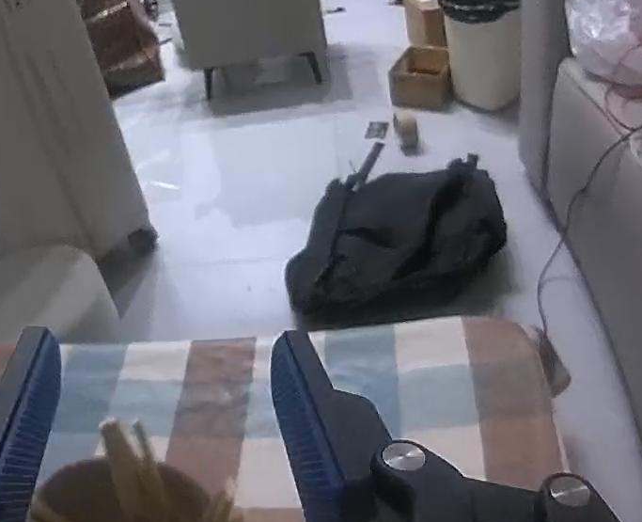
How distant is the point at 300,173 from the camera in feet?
4.526

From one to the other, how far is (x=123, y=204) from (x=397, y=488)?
1110 mm

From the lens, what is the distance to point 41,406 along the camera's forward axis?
3.76 inches

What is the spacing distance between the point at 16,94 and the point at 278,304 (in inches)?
23.47

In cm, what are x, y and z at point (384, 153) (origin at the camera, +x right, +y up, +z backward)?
(15.9, 25.3, -138.5)

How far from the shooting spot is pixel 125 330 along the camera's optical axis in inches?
41.17

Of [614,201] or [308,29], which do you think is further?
[308,29]

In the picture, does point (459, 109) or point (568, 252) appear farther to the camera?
point (459, 109)

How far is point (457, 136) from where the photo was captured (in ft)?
4.565

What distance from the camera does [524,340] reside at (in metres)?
0.506

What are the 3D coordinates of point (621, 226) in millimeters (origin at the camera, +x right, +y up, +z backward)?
(435, 35, -748)

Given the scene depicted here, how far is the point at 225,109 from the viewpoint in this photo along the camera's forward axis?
5.505ft

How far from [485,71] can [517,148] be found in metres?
0.226

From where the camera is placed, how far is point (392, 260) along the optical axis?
0.982 m

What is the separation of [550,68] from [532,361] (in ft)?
2.166

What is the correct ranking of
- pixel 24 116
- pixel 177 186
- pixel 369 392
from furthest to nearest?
pixel 177 186, pixel 24 116, pixel 369 392

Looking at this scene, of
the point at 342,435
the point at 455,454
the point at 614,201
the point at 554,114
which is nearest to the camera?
the point at 342,435

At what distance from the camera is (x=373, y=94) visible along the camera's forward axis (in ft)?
5.331

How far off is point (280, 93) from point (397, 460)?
1.712 metres

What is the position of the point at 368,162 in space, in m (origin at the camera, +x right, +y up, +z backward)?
(0.117, 0.229, -1.363)

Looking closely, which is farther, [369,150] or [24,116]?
[369,150]

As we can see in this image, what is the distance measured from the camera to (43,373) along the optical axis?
9.9cm

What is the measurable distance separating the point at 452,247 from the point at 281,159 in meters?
0.606
